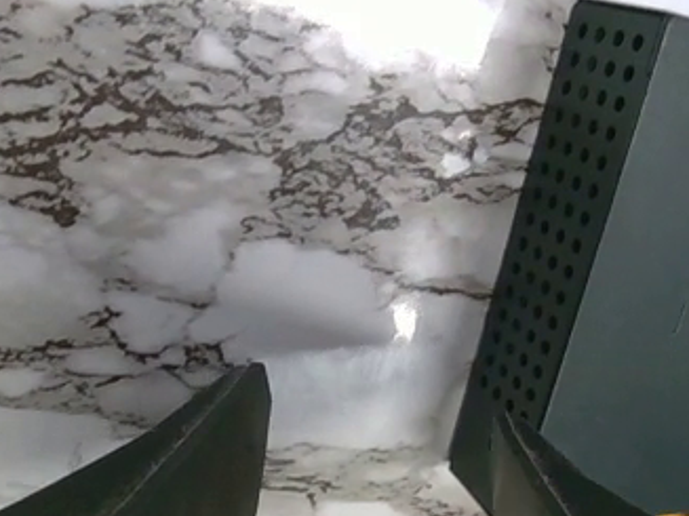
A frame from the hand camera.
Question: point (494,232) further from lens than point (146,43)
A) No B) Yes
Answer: B) Yes

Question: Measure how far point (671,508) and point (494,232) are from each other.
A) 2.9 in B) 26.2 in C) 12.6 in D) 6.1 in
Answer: A) 2.9 in

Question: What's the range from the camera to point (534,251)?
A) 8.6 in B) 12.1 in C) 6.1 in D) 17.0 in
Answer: C) 6.1 in

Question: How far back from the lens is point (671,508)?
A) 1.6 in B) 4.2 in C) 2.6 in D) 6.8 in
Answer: D) 6.8 in

